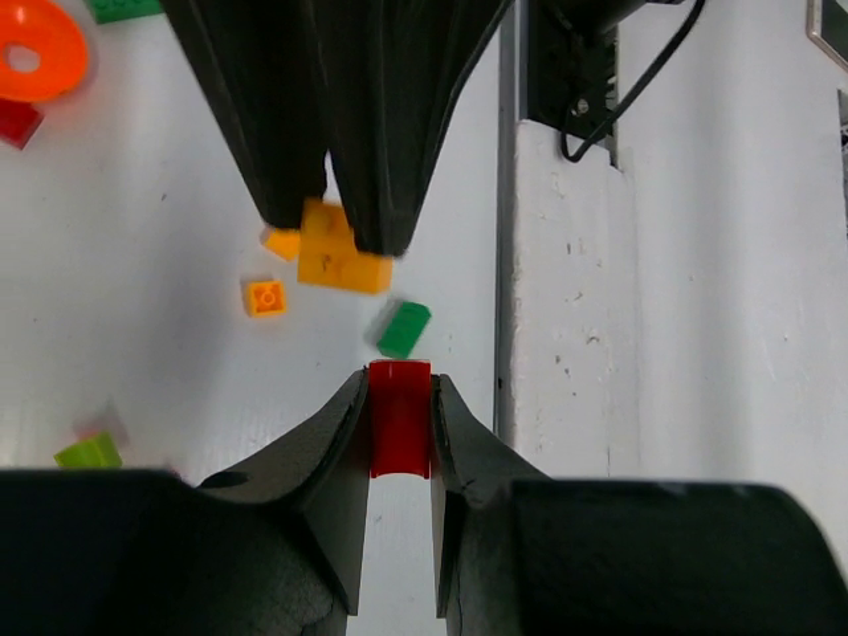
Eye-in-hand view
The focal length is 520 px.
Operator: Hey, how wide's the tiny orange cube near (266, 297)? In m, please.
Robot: 0.017 meters
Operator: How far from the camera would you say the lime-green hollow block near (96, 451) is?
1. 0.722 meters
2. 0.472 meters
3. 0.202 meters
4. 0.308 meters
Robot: 3.
